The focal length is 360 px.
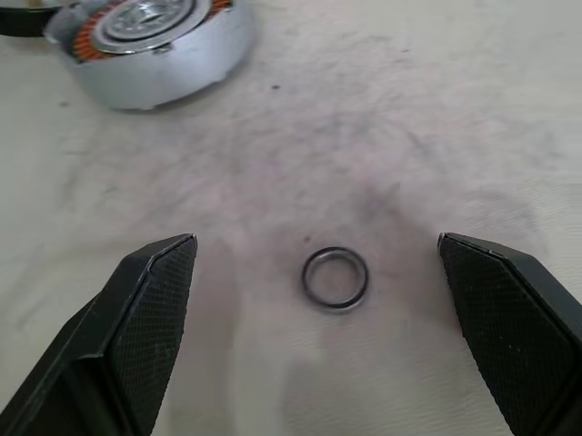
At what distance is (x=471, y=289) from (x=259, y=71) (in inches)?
5.38

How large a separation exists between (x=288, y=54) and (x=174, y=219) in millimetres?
102

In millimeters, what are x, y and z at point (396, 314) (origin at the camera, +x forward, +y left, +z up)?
(98, -30, -27)

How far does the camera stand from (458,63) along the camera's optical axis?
0.502 ft

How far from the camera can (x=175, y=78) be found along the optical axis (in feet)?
0.526

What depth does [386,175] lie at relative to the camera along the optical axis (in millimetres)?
126

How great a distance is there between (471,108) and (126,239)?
139mm

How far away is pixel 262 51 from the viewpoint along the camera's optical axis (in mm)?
180

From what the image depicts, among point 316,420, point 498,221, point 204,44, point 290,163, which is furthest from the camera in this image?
point 204,44

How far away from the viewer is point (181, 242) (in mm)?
94

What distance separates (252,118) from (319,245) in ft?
0.228

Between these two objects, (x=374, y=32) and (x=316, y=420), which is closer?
(x=316, y=420)

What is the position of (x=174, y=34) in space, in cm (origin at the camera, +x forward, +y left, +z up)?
(15.9, 5.0, 8.3)

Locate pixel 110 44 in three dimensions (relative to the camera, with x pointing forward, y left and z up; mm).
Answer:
(163, 81, 81)

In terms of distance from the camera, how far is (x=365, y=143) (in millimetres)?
136

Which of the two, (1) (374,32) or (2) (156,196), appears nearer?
(2) (156,196)

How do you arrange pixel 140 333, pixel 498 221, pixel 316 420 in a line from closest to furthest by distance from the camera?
pixel 140 333 → pixel 316 420 → pixel 498 221

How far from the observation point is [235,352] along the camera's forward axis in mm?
99

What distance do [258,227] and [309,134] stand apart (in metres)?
0.046

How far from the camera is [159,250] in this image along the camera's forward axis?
8.2cm

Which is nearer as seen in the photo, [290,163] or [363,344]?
[363,344]

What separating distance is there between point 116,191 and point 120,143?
2.9 cm

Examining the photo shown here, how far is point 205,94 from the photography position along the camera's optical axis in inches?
6.59
